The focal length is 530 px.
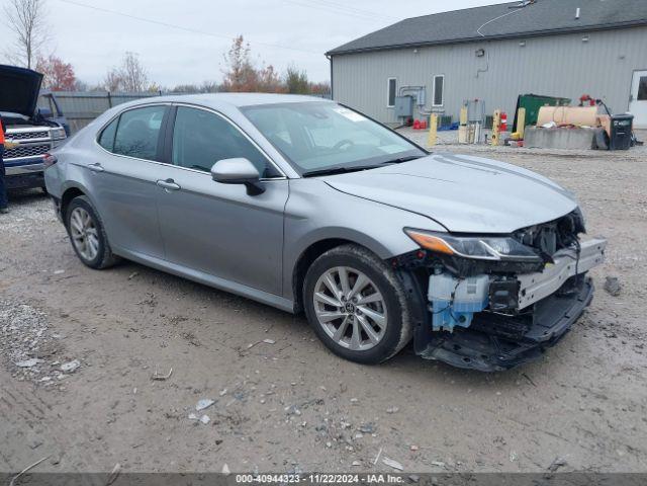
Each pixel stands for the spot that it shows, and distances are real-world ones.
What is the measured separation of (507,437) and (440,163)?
2.12 metres

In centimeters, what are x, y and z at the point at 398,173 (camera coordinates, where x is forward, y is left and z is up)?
(366, -52, 48)

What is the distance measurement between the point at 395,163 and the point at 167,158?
6.08ft

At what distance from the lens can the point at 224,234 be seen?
3.87 meters

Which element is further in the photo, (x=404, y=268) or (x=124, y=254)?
(x=124, y=254)

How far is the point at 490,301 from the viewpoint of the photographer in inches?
113

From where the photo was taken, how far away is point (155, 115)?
4.57m

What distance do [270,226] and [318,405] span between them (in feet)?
4.03

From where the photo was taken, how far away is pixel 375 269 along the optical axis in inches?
123

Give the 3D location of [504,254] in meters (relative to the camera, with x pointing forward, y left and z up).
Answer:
(2.86, -0.98, -0.06)

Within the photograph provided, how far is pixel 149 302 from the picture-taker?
4562 mm

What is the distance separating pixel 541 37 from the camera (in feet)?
73.7

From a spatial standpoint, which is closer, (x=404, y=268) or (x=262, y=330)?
(x=404, y=268)

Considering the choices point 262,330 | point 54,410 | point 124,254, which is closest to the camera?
point 54,410

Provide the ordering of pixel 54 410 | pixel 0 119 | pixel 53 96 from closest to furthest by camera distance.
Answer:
pixel 54 410, pixel 0 119, pixel 53 96

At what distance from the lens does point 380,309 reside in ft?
10.5

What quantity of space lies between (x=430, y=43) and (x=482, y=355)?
2539 centimetres

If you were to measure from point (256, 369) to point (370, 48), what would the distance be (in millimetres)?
27120

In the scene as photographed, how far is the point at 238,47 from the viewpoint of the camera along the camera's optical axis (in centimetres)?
4116

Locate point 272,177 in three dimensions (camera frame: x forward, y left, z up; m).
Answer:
(3.63, 0.35, 0.45)

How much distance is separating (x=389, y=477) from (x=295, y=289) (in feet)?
4.84

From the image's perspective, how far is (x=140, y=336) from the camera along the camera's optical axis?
3955 mm

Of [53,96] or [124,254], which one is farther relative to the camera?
[53,96]
